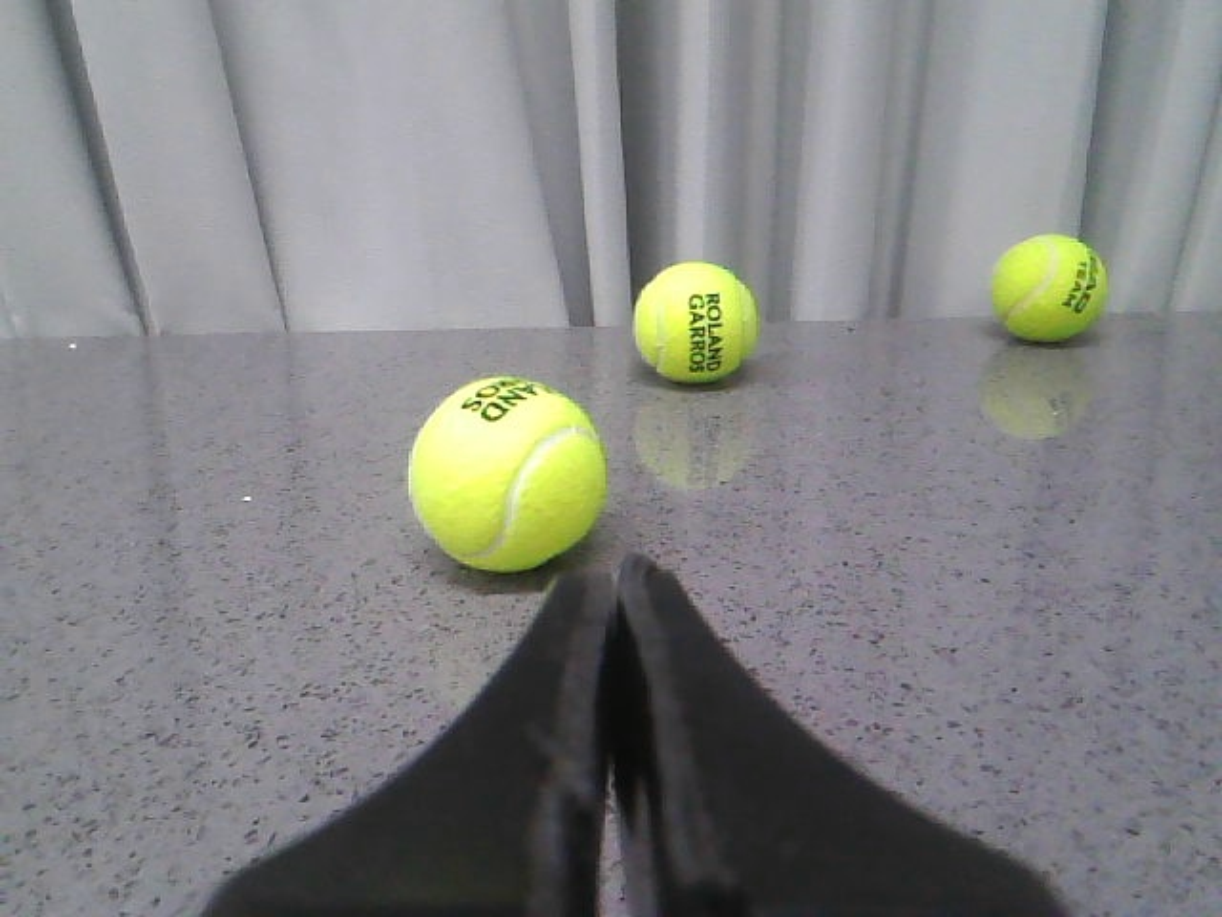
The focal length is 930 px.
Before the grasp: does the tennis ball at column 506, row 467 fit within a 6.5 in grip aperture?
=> Yes.
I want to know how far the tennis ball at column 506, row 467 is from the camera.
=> I'd say 30.1 cm.
